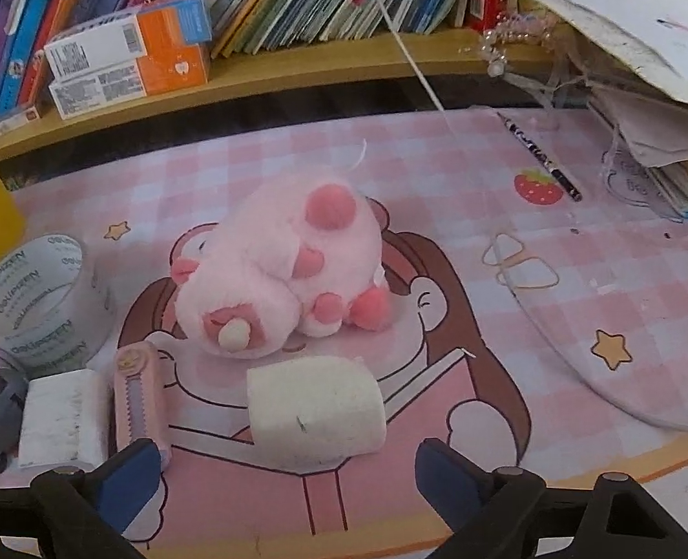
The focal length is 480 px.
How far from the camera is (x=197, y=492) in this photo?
19.1 cm

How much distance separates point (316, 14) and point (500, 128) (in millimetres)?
199

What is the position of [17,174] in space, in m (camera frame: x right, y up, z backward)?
(-0.349, 0.126, -0.429)

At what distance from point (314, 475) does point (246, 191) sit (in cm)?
21.4

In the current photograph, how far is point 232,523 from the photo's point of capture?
0.594ft

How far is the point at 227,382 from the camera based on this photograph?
0.752 ft

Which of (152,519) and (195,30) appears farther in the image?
(195,30)

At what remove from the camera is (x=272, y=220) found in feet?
0.68

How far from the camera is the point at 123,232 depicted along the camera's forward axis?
0.32 metres

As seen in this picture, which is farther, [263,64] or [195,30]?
[263,64]

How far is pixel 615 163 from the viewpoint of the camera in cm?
34.9

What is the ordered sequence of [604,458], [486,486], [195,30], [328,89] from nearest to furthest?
[486,486] → [604,458] → [195,30] → [328,89]

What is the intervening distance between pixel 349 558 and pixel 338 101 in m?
0.51

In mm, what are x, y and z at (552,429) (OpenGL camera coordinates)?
(100, -67, -204)

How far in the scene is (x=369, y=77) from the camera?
15.90 inches

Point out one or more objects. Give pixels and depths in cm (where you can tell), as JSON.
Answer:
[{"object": "pink utility knife", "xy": [139, 397], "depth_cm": 20.8}, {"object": "clear plastic sheet", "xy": [655, 367]}, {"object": "white foam cylinder", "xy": [315, 411], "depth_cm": 17.4}, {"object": "white charger block", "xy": [64, 417], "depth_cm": 18.8}, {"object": "wooden shelf", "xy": [300, 69], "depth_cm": 39.8}, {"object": "black pen", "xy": [540, 155], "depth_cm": 35.1}]

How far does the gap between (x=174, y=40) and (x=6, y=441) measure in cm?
33.3

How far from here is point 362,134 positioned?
38.3cm
